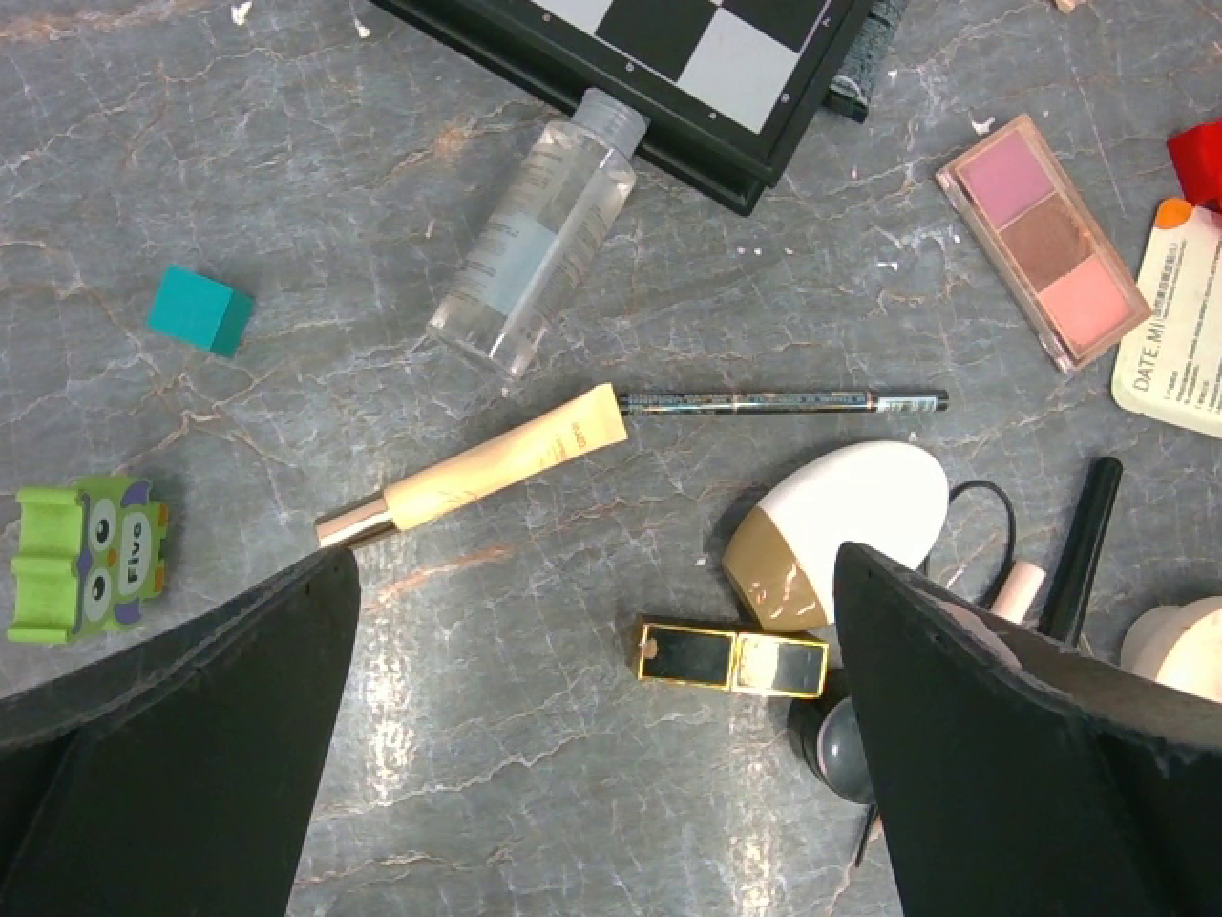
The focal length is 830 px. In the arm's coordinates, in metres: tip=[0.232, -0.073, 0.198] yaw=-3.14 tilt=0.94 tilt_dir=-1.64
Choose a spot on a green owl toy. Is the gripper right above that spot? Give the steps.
Green owl toy: at (86, 564)
Spot straight below the gripper: (548, 533)
Offset right in the image ≈ -0.149 m
Offset up in the image ≈ -0.007 m
Image right, in the arm's axes = (cos(yaw), sin(yaw)) = (cos(-3.14), sin(-3.14)) = (-1.000, -0.002)
Image up, in the arm's axes = (-sin(yaw), cos(yaw)) = (0.002, -1.000)
Move = offset right * image right + offset up * image up = -0.149 * (-1.000, -0.002) + (-0.007) * (0.002, -1.000) = (0.149, 0.007) m
New position = tip + move = (0.232, -0.073) + (0.149, 0.007) = (0.381, -0.066) m
Length of the move = sqrt(0.149^2 + 0.007^2) = 0.149 m
Lined up (within 0.02 m)? 0.149 >= 0.02, so no
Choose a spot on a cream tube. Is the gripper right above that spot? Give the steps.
Cream tube: at (581, 428)
Spot straight below the gripper: (548, 533)
Offset right in the image ≈ 0.012 m
Offset up in the image ≈ 0.042 m
Image right, in the arm's axes = (cos(yaw), sin(yaw)) = (cos(-3.14), sin(-3.14)) = (-1.000, -0.002)
Image up, in the arm's axes = (-sin(yaw), cos(yaw)) = (0.002, -1.000)
Move = offset right * image right + offset up * image up = 0.012 * (-1.000, -0.002) + 0.042 * (0.002, -1.000) = (-0.012, -0.042) m
New position = tip + move = (0.232, -0.073) + (-0.012, -0.042) = (0.220, -0.115) m
Length of the move = sqrt((-0.012)^2 + (-0.042)^2) = 0.044 m
Lined up (within 0.02 m)? 0.044 >= 0.02, so no
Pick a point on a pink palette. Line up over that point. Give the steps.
Pink palette: at (1014, 195)
Spot straight below the gripper: (548, 533)
Offset right in the image ≈ 0.200 m
Offset up in the image ≈ 0.145 m
Image right, in the arm's axes = (cos(yaw), sin(yaw)) = (cos(-3.14), sin(-3.14)) = (-1.000, -0.002)
Image up, in the arm's axes = (-sin(yaw), cos(yaw)) = (0.002, -1.000)
Move = offset right * image right + offset up * image up = 0.200 * (-1.000, -0.002) + 0.145 * (0.002, -1.000) = (-0.200, -0.145) m
New position = tip + move = (0.232, -0.073) + (-0.200, -0.145) = (0.032, -0.218) m
Length of the move = sqrt((-0.200)^2 + (-0.145)^2) = 0.247 m
Lined up already (within 0.02 m)? 0.247 >= 0.02, so no
